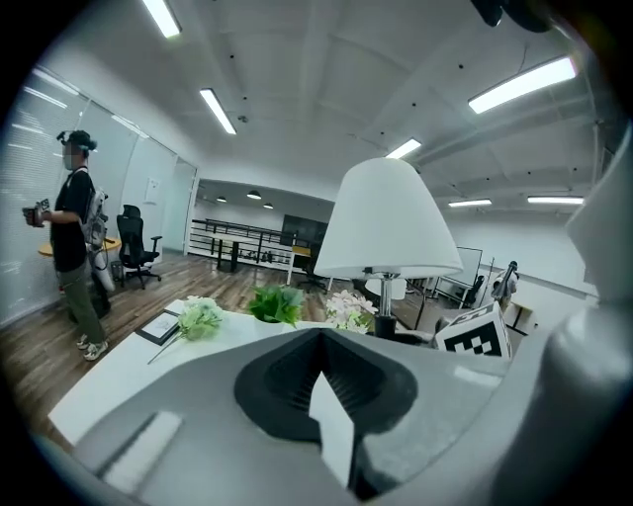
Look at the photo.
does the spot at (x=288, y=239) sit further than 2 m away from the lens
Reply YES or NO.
YES
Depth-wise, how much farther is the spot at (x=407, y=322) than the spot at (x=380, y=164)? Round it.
0.59 m
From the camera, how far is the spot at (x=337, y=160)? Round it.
3.30 m
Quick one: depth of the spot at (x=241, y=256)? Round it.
3.58 m
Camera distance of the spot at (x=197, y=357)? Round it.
0.27 m
